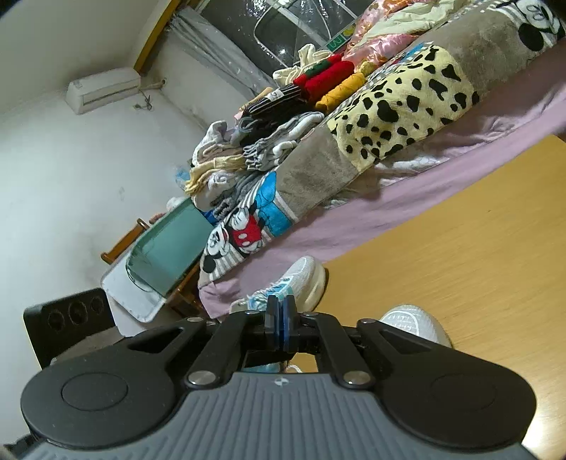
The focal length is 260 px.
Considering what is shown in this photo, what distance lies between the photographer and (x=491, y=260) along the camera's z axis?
22.4cm

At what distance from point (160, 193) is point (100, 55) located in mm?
1667

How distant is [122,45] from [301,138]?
262.3 centimetres

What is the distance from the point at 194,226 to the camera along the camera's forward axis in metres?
1.461

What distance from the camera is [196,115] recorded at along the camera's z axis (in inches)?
100.91

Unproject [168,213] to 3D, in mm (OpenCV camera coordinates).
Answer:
(-611, -142, 1364)

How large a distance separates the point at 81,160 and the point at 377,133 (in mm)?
2091

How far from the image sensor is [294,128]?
0.671 m

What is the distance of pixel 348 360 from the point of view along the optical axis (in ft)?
0.210

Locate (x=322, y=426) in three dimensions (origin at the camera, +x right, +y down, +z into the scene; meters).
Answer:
(0.008, 0.034, 0.039)

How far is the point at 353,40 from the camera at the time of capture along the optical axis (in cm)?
120.0

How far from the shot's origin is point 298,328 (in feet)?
0.320

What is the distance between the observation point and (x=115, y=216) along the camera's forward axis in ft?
5.270

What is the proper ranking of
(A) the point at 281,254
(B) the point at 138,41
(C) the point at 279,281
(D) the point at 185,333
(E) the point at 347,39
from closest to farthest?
(D) the point at 185,333 < (C) the point at 279,281 < (A) the point at 281,254 < (E) the point at 347,39 < (B) the point at 138,41

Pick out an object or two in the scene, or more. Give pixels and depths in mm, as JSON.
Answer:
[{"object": "bed", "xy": [354, 219], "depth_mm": 527}, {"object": "tan table", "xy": [478, 248], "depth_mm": 253}]

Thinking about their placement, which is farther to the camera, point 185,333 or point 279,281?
point 279,281

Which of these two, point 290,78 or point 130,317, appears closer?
point 290,78

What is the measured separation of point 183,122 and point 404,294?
109.96 inches
